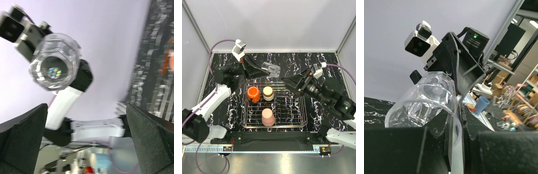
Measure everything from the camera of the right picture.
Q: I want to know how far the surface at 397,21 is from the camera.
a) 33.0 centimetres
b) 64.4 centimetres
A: b)
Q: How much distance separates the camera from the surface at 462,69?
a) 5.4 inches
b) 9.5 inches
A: b)
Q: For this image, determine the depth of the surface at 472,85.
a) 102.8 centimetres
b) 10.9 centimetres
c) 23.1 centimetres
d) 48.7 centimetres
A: c)
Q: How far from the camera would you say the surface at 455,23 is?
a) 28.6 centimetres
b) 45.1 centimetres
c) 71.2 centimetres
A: c)
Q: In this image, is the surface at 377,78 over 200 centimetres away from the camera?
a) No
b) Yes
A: a)
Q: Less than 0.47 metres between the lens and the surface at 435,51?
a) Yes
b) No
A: a)
